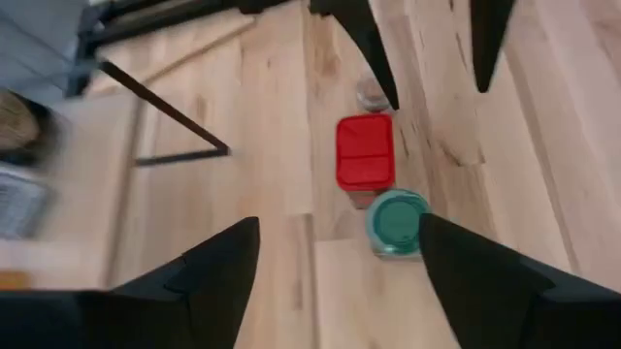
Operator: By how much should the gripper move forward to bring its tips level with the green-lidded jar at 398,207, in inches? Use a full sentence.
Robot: The forward distance from the fingertips along the gripper's pointing direction to the green-lidded jar at 398,207 is 3.8 inches.
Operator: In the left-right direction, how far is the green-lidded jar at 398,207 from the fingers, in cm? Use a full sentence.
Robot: The lateral move that lines the hand up with the green-lidded jar at 398,207 is 4.7 centimetres right.
